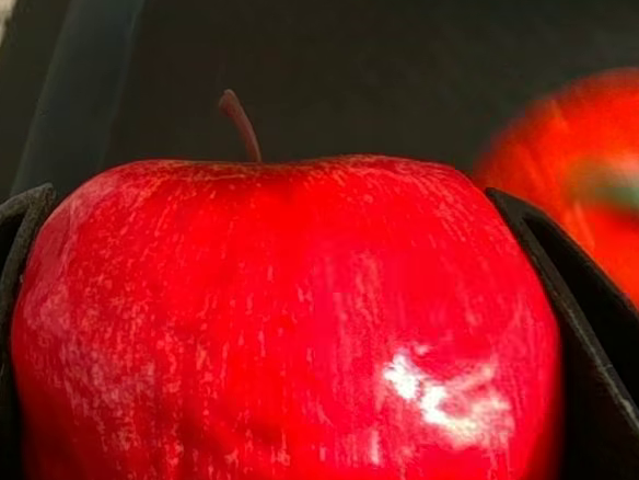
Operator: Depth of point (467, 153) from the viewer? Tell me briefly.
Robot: The camera is 24.7 centimetres from point (467, 153).
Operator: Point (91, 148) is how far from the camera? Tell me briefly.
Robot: It's about 26.5 centimetres away.
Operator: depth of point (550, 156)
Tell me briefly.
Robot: I'd estimate 17.5 centimetres.
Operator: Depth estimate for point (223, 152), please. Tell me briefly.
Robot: Somewhere near 25.7 centimetres.
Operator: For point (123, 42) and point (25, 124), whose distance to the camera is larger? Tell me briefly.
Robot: My answer is point (123, 42).
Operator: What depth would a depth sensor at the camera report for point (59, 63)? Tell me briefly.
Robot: The depth is 26.1 centimetres.
